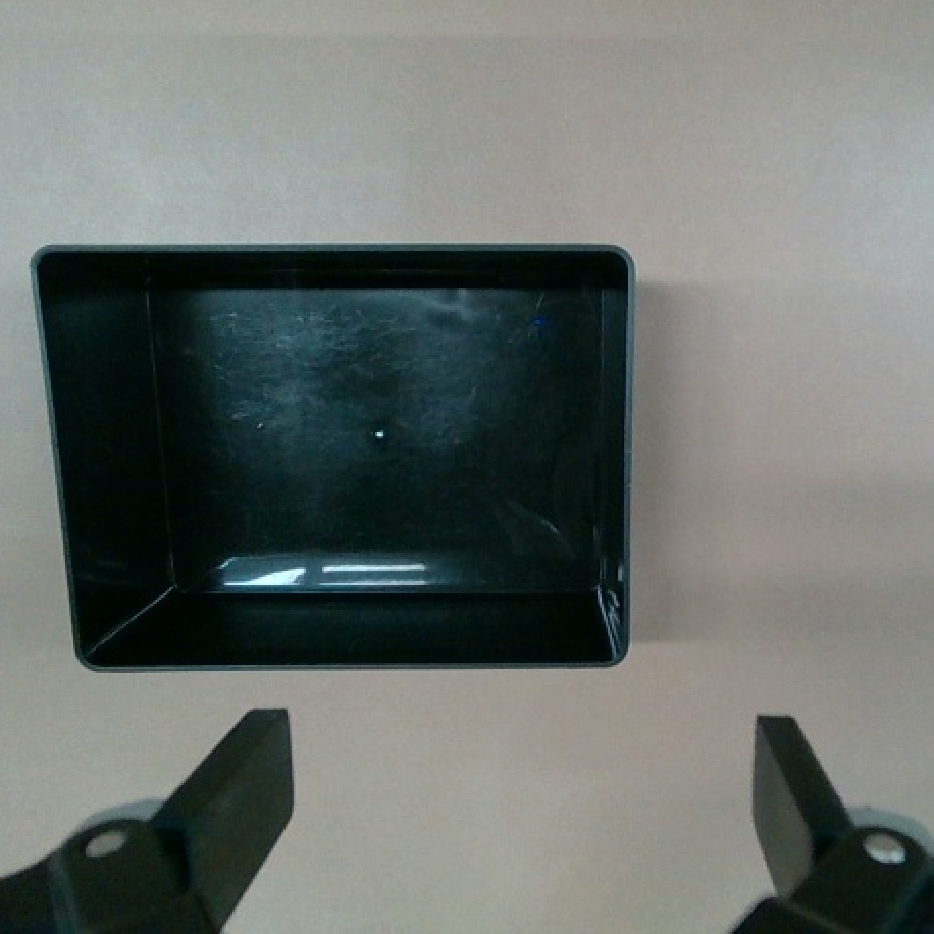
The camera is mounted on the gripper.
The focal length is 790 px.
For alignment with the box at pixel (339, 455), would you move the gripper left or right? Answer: left
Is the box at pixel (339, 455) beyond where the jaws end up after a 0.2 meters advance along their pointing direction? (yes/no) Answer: yes
